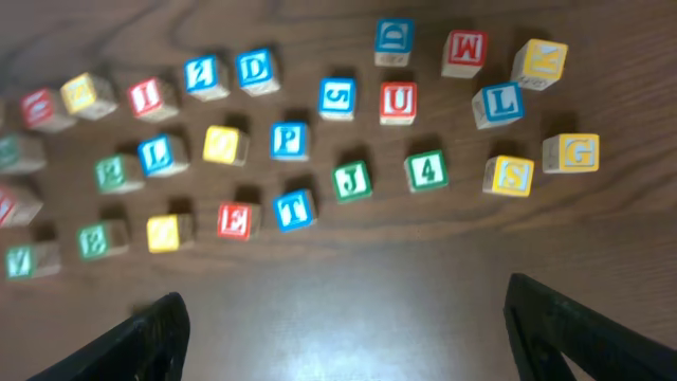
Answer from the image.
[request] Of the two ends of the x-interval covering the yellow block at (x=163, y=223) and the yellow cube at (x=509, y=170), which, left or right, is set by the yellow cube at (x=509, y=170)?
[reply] Right.
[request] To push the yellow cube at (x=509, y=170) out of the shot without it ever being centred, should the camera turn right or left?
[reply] Left.
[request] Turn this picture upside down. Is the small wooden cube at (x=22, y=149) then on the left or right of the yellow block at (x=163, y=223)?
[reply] Right.
